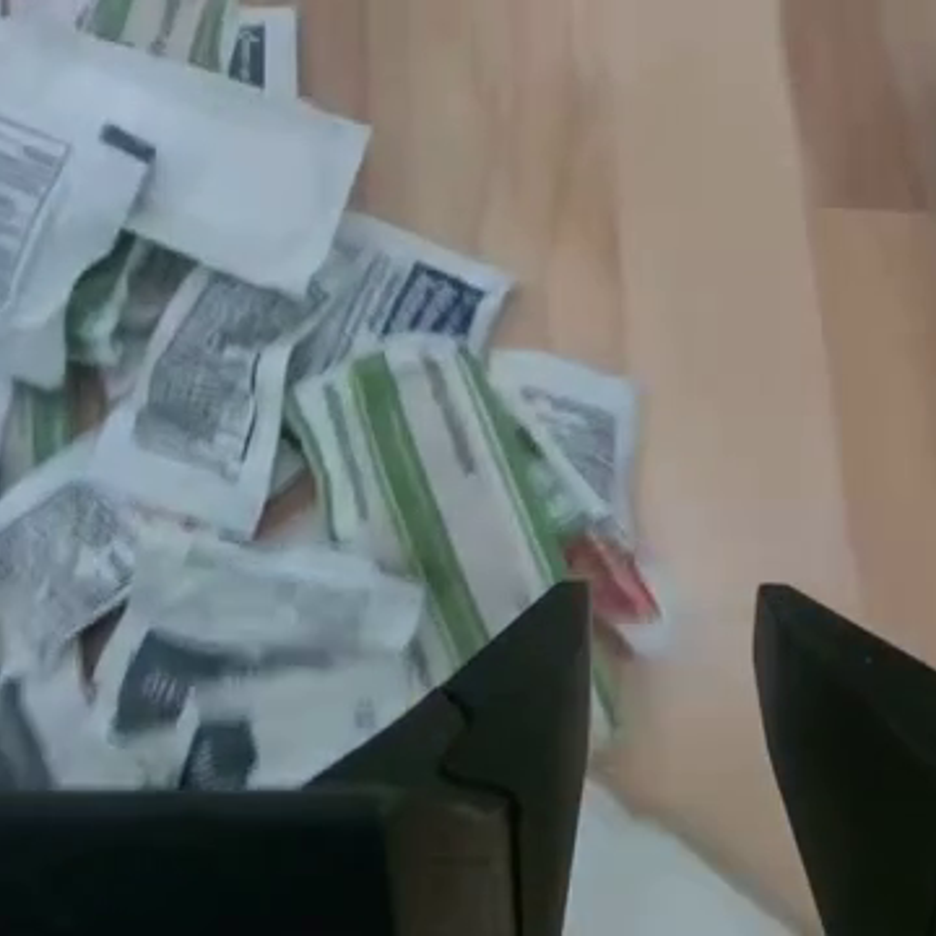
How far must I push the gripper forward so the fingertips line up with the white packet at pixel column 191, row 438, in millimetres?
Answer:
Estimated 46 millimetres.
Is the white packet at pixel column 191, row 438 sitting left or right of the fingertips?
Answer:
The answer is left.
